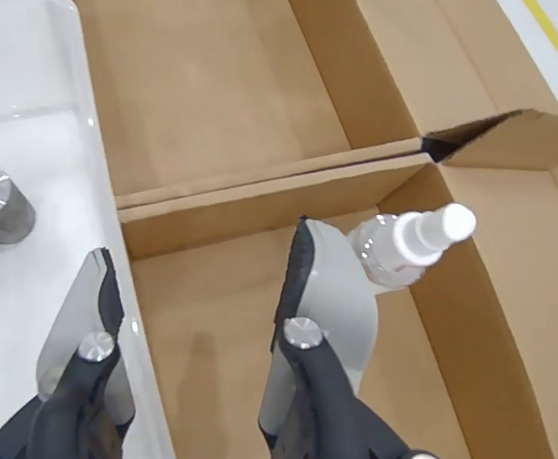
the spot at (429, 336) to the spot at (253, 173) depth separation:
7 centimeters.
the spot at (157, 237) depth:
24 centimeters.
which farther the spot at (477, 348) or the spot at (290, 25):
The spot at (290, 25).
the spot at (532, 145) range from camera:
32 centimeters.
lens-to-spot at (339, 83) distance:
34 centimeters.
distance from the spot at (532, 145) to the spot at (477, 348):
16 centimeters.
